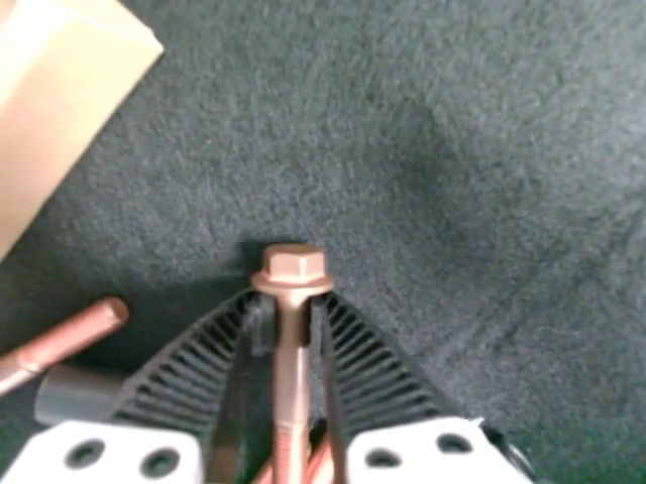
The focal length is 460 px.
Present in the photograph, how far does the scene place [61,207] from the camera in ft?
0.35

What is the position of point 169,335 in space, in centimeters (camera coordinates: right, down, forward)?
(-3.7, 2.5, 11.6)

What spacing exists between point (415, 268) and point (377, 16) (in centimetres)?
5.5

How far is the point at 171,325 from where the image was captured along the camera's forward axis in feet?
0.38

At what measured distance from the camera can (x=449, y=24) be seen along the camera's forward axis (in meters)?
0.09

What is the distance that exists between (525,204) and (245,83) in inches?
2.64

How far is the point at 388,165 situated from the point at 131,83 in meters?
0.06

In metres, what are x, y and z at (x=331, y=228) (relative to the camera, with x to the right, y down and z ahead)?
(0.004, -0.002, 0.106)

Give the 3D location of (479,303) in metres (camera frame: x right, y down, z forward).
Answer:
(0.040, 0.016, 0.110)

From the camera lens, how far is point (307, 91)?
0.10m

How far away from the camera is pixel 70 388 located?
118 mm

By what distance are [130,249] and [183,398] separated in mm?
41

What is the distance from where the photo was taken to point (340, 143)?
3.96 inches

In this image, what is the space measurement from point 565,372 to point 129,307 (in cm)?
11.0

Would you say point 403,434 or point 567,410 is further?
point 567,410

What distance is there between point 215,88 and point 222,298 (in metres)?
0.05

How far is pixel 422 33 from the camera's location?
0.307 feet

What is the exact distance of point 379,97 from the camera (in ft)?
0.32

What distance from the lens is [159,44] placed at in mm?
96
